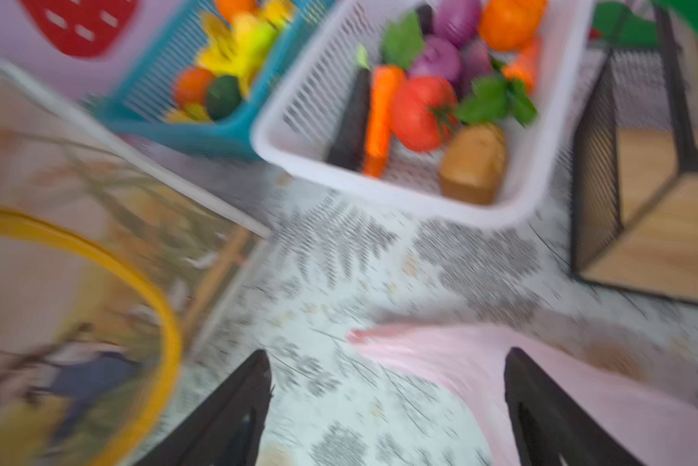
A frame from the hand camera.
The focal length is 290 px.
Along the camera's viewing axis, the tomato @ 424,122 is 287 millimeters out.
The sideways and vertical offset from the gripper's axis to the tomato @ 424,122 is 41 millimeters right and 25 millimeters up.
